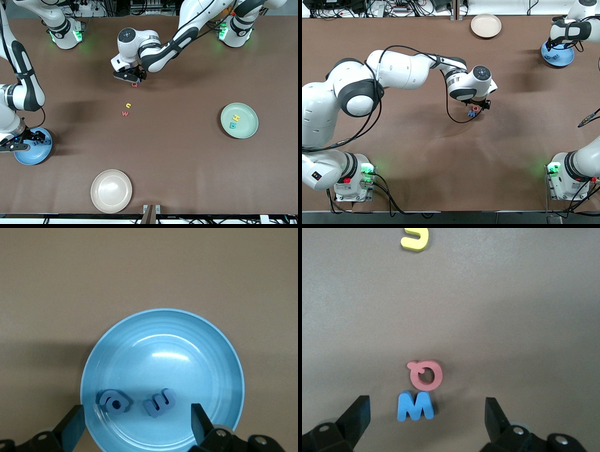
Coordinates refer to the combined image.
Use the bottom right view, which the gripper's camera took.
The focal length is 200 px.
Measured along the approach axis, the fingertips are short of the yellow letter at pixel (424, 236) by 27 mm.
